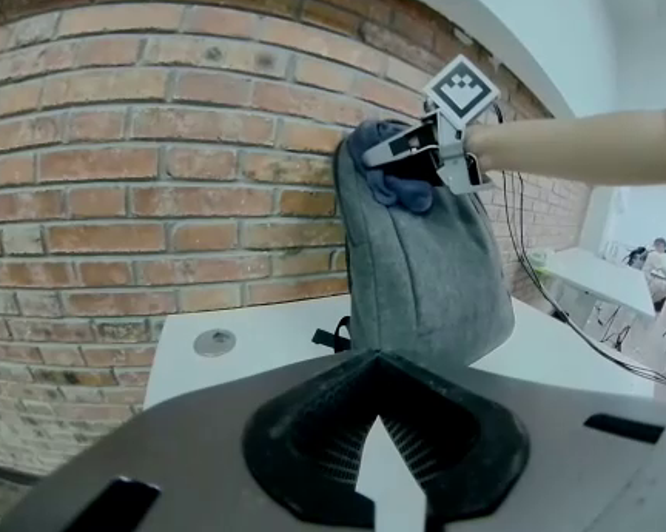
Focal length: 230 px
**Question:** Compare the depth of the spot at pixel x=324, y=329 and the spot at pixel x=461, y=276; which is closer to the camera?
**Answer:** The spot at pixel x=461, y=276

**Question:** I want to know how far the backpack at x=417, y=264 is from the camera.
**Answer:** 25.8 cm

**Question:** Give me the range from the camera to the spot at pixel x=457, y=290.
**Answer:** 26.2 cm

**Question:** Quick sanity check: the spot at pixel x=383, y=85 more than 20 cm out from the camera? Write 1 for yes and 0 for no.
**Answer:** 1

